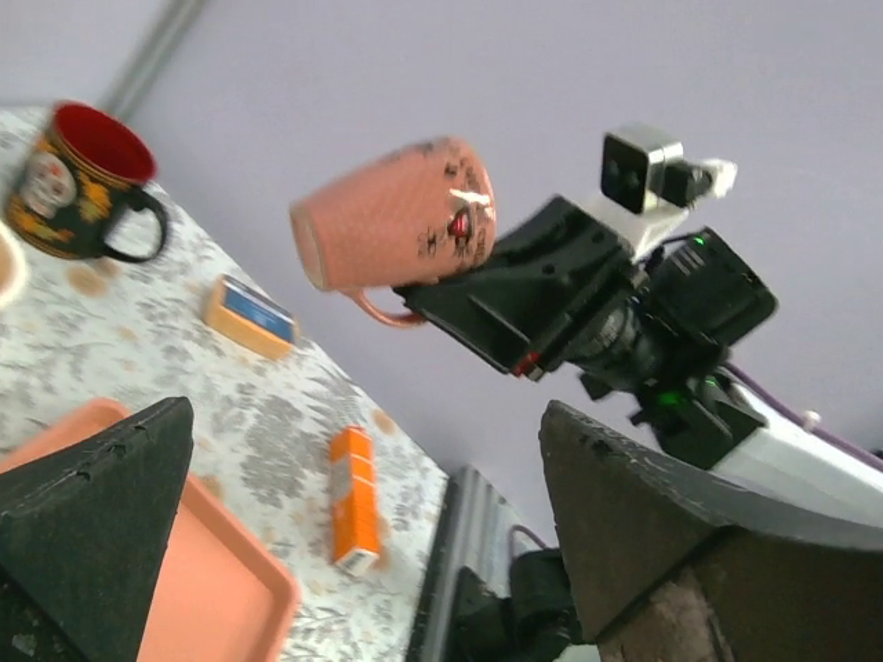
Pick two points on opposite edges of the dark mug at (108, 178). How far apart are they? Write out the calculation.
True size ≈ 14.3 cm
Opposite edges: (65, 259), (133, 134)
Apparent size = √((133 - 65)² + (259 - 134)²) = 142 px
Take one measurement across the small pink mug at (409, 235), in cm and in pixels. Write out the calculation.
True size ≈ 9.5 cm
Opposite edges: (314, 283), (491, 194)
Apparent size = √((491 - 314)² + (283 - 194)²) = 198 px
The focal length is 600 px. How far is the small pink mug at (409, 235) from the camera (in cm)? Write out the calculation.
Depth = focal length × true size / apparent size = 600 × 9.5 / 198 = 28.8 cm
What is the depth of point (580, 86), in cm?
69.8
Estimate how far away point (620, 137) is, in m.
0.324
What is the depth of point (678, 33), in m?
0.654
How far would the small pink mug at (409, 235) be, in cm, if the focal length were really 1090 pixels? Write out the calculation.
Depth = focal length × true size / apparent size = 1090 × 9.5 / 198 = 52.3 cm
